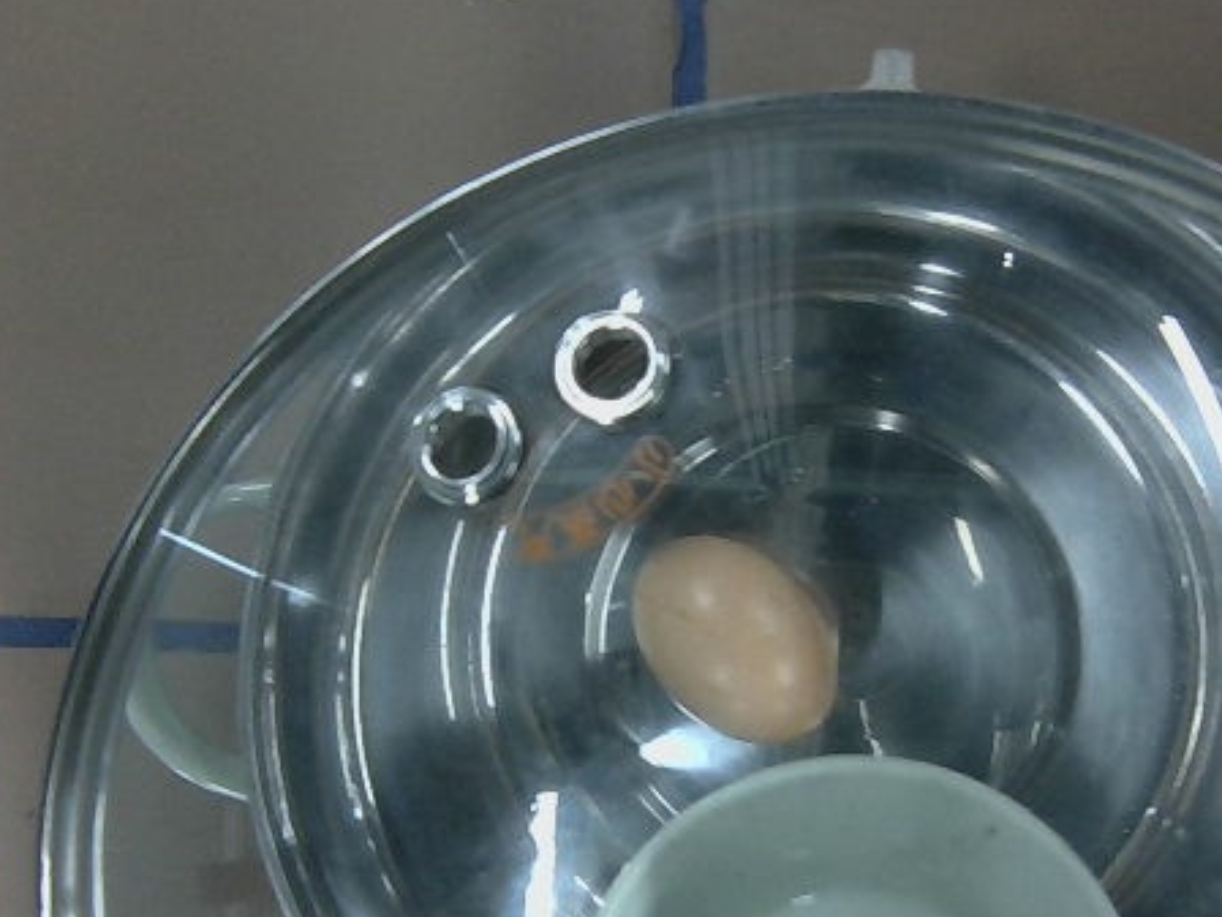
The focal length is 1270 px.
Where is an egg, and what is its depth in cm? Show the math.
Pixel: (736, 635)
Edges: (643, 569), (828, 708)
Size in pixels = √((828 − 643)² + (708 − 569)²) = 231 px
Physical size ≈ 5.7 cm
Distance from the camera = focal length × physical size ÷ size in pixels = 1270 × 5.7 ÷ 231 = 31.3 cm
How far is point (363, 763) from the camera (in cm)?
27.7
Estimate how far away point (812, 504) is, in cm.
31.0
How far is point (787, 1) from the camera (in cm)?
36.6
